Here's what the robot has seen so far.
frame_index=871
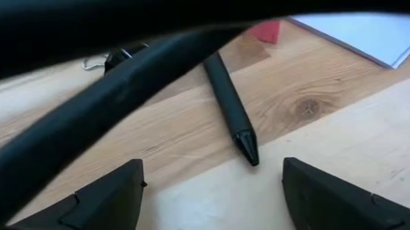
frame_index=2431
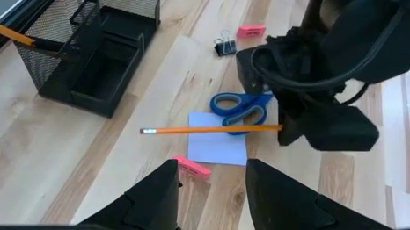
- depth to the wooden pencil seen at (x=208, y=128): 38 centimeters
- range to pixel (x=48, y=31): 34 centimeters
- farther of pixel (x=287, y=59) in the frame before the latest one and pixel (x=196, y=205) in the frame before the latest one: pixel (x=287, y=59) in the frame before the latest one
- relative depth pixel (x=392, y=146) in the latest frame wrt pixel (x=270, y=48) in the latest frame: 14 centimeters
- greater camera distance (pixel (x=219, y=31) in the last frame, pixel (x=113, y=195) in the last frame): pixel (x=219, y=31) in the last frame
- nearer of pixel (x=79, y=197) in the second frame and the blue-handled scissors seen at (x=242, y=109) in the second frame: pixel (x=79, y=197) in the second frame
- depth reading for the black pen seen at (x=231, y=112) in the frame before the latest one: 12 centimeters
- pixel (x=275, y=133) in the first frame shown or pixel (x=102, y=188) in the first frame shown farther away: pixel (x=275, y=133) in the first frame shown
